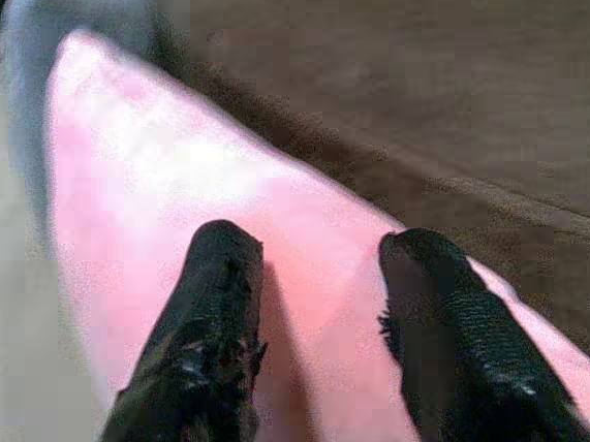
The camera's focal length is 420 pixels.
Input: What's the camera depth reading for the surface at <416, 432> in m?
Output: 0.079 metres.
Input: Any idea how far the surface at <129, 125> is from the surface at <199, 194> in m?
Output: 0.069 metres.
Input: What is the depth value of the surface at <327, 278> in m?
Output: 0.107 metres.
Input: Give me the depth of the surface at <199, 194>. Measure in m.
Output: 0.141 metres.
Input: Please report the distance between the lens and the surface at <207, 143>. Measure in m.
Output: 0.163 metres.
Input: How far is the surface at <350, 374> located from the surface at <207, 143> in m?
Output: 0.106 metres.
